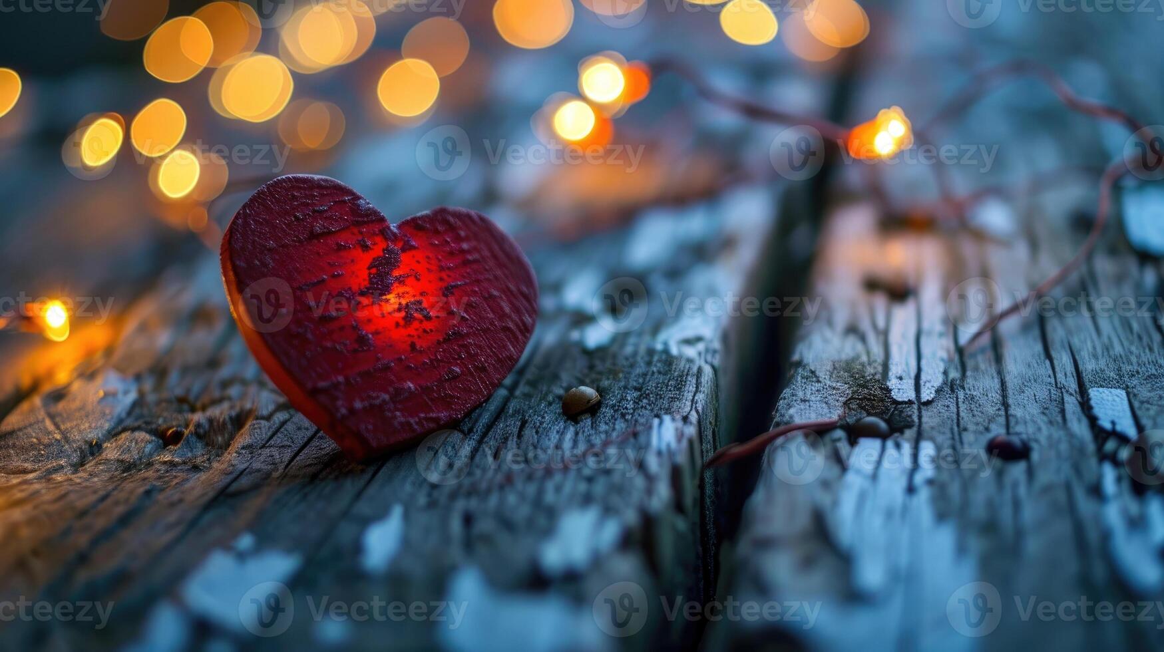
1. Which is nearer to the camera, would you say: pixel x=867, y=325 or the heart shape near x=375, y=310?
The heart shape near x=375, y=310
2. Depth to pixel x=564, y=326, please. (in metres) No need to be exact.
Approximately 0.20 meters
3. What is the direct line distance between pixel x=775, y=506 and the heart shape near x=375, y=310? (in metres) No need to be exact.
Approximately 0.07 meters
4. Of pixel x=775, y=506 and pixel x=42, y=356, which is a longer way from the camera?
Pixel x=42, y=356
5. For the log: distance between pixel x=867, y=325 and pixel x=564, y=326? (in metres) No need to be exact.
Approximately 0.06 meters
